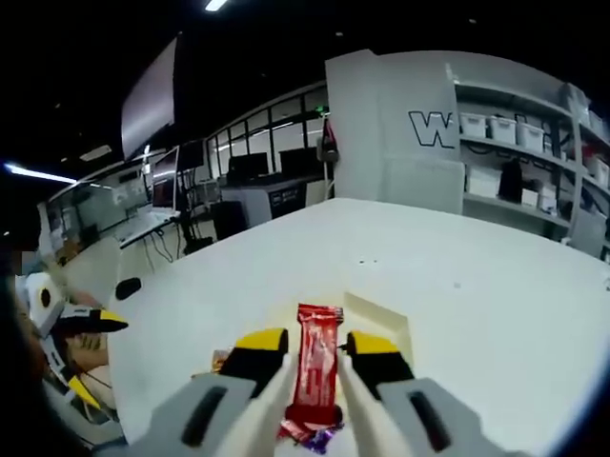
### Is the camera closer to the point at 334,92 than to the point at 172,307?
no

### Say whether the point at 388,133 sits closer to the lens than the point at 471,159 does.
no

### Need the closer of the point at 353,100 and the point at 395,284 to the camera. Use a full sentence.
Between the point at 395,284 and the point at 353,100, the nearer to the camera turns out to be the point at 395,284.

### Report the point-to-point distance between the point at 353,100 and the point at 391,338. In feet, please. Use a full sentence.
The distance from the point at 353,100 to the point at 391,338 is 8.7ft.

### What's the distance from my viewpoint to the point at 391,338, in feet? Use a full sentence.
From the lens, the point at 391,338 is about 0.8ft away.

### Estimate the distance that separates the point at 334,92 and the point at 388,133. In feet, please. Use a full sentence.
The point at 388,133 lies at a distance from the point at 334,92 of about 3.0ft.

